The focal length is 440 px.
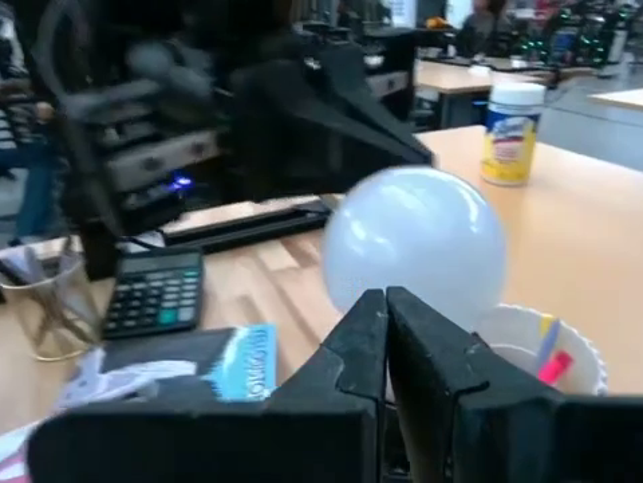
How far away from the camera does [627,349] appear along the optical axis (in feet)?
1.561

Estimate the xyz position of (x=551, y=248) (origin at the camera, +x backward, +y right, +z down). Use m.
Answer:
(-0.684, 0.374, 0.012)

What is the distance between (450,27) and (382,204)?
3.711 meters

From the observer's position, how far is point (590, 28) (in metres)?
3.142

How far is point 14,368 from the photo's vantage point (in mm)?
496

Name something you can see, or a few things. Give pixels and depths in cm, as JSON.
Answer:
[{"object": "bulb", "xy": [413, 255], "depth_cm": 12.3}]

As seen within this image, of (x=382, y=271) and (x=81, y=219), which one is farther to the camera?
(x=81, y=219)

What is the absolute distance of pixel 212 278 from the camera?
644 millimetres

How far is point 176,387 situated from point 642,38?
598.0 centimetres

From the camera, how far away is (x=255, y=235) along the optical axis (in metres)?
0.730

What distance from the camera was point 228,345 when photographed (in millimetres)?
502

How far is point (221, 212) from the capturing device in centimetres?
82.3

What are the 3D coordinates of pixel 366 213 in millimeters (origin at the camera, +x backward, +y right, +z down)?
(-129, 14, -8)

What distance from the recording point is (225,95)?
0.599ft

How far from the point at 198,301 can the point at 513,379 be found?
538 mm

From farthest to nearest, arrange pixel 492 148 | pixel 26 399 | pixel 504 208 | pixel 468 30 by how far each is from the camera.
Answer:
pixel 468 30
pixel 492 148
pixel 504 208
pixel 26 399

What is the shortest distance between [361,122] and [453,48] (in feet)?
11.760

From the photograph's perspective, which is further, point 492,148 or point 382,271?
point 492,148
